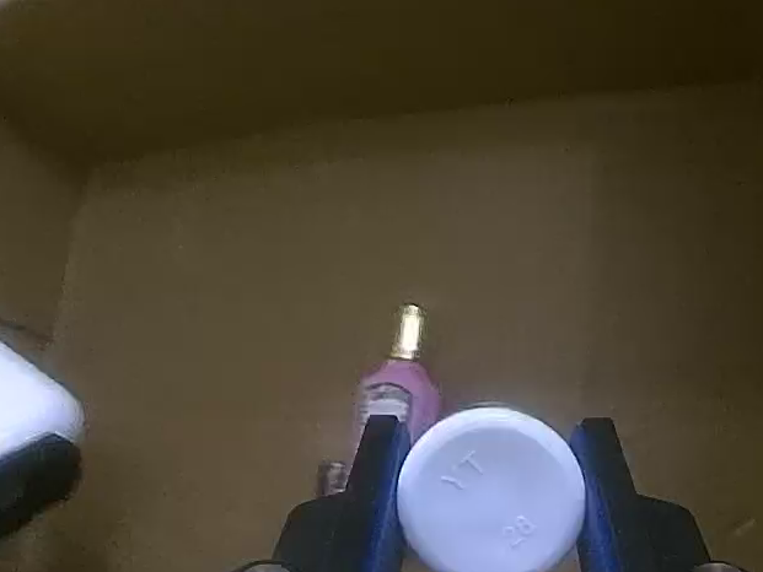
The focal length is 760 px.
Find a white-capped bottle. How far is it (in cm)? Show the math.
Pixel: (489, 496)
Edge pixels: (397, 498), (585, 498)
Span in pixels = 585 − 397 = 188 px
Actual span ≈ 2.5 cm
Distance from the camera = focal length × actual span ÷ span in pixels = 760 × 2.5 ÷ 188 = 10.1 cm
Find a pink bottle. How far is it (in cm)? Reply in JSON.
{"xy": [403, 377], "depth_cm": 20.1}
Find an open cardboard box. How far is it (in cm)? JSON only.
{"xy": [376, 15], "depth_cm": 19.4}
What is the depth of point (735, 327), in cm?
19.0
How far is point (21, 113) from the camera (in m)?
0.245
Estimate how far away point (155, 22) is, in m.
0.198
